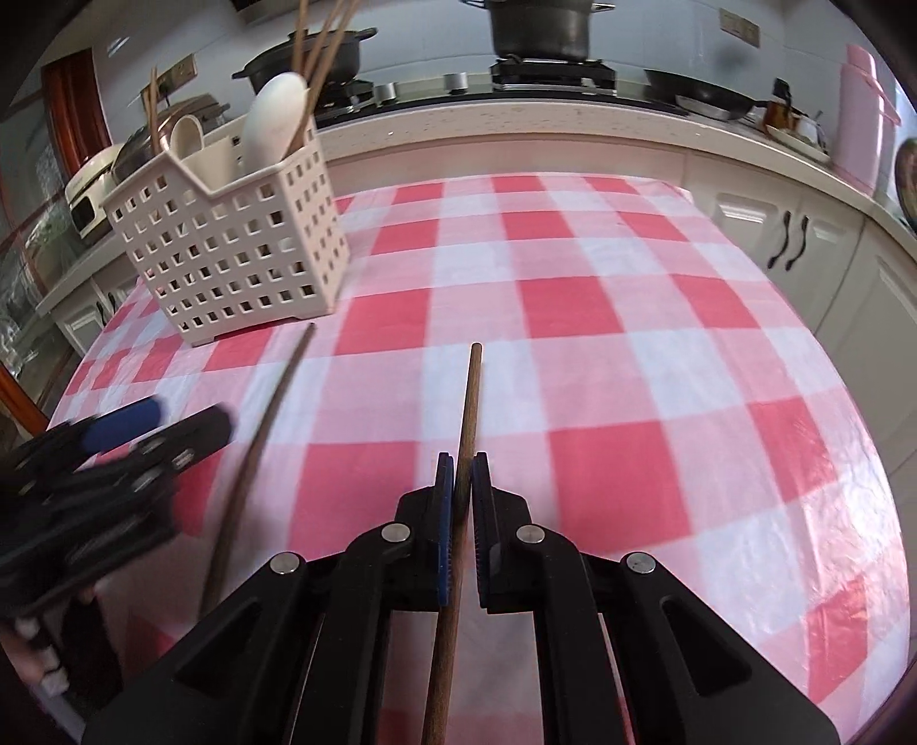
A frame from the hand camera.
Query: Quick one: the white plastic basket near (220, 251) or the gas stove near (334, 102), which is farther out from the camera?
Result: the gas stove
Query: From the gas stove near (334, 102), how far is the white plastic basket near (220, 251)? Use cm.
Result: 50.3 cm
